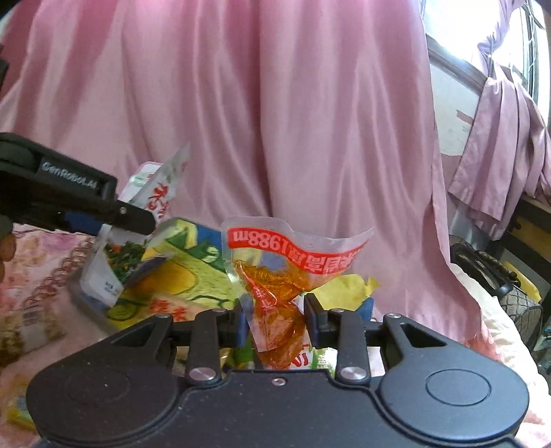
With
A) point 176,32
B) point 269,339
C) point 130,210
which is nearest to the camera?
point 269,339

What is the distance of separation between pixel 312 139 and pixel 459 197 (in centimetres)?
48.6

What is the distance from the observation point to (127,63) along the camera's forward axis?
33.3cm

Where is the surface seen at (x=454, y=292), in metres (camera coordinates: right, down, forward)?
(0.284, 0.090, 0.339)

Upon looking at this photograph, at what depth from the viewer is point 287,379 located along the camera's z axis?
0.183 feet

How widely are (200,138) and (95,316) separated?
1.167ft

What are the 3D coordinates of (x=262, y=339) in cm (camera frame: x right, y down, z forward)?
(-0.8, 4.9, 11.6)

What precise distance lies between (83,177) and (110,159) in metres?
0.46

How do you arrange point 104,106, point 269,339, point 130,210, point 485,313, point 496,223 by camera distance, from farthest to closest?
point 496,223 > point 104,106 > point 485,313 > point 130,210 > point 269,339

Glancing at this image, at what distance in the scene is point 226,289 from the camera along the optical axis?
35.4cm

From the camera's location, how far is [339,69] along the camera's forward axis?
0.37 meters

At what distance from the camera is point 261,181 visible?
47.6 centimetres

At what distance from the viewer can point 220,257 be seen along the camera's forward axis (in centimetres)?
41.3

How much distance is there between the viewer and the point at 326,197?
0.44 m

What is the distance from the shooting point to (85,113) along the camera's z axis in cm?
40.0

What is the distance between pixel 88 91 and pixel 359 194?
2.028ft

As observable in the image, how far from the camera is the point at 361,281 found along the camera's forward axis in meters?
0.37

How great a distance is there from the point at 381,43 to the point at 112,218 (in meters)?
0.51

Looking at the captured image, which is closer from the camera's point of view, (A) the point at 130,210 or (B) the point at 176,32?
(A) the point at 130,210

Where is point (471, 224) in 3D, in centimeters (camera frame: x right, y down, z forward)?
(60.3, -4.0, 63.7)

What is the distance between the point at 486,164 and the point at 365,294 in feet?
1.79

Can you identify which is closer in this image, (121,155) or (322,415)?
(322,415)

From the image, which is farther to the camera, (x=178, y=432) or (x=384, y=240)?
(x=384, y=240)
